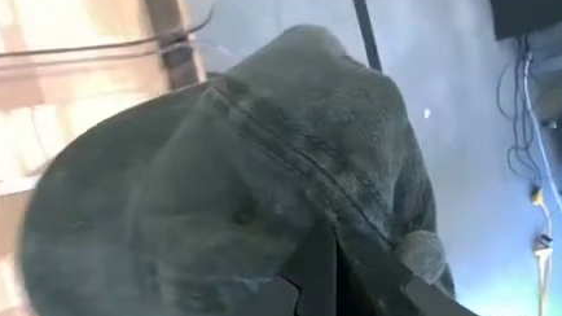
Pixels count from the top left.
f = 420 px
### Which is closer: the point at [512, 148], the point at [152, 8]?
point at [152, 8]

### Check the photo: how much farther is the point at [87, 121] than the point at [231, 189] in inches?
8.0

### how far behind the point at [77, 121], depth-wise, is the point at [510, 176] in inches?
81.2

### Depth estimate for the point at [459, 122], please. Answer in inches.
84.2

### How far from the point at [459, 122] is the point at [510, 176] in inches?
22.1

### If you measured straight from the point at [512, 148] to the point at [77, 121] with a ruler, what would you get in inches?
100.9

